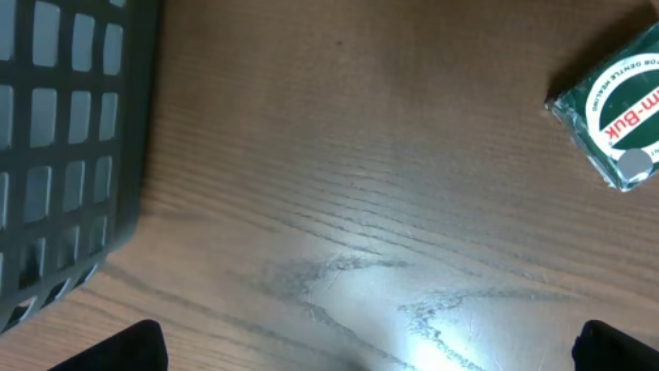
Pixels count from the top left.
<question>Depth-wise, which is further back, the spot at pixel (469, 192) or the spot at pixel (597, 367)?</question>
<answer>the spot at pixel (469, 192)</answer>
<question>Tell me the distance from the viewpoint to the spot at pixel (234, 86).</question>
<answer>284 mm</answer>
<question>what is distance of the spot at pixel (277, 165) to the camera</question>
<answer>284 mm</answer>
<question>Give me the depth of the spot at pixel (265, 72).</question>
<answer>277 mm</answer>
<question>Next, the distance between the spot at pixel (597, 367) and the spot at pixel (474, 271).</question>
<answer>183 mm</answer>
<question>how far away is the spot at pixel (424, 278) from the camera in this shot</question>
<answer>269 mm</answer>
